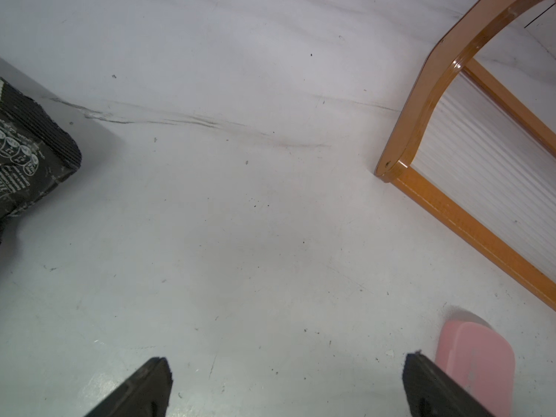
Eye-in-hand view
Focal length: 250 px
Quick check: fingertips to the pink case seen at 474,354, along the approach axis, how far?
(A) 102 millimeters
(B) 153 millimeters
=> A
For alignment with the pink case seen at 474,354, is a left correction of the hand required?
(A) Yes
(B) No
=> B
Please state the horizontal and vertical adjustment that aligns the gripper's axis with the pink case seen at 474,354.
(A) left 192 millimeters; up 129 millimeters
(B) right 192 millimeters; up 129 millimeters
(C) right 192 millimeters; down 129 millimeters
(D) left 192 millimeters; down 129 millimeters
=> C
